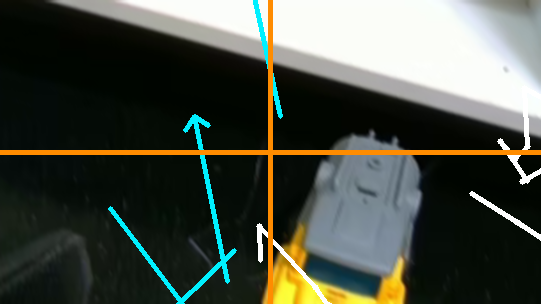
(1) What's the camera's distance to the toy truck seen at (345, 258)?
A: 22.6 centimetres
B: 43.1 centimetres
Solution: A: 22.6 centimetres
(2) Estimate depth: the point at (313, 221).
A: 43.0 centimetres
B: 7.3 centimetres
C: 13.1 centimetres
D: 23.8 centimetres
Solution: D: 23.8 centimetres
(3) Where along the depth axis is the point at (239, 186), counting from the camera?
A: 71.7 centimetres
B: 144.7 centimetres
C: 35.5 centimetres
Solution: C: 35.5 centimetres
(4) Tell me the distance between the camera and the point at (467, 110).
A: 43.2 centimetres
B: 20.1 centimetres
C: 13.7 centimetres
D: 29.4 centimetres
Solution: D: 29.4 centimetres
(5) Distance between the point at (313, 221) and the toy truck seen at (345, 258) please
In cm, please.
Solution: 2.1 centimetres
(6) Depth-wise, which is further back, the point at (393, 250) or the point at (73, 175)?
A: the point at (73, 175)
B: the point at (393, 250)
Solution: A: the point at (73, 175)
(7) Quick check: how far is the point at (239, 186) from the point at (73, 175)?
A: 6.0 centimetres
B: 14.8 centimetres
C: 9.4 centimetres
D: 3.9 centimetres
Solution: C: 9.4 centimetres
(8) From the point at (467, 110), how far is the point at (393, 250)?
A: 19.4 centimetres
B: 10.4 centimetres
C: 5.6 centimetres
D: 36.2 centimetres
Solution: B: 10.4 centimetres
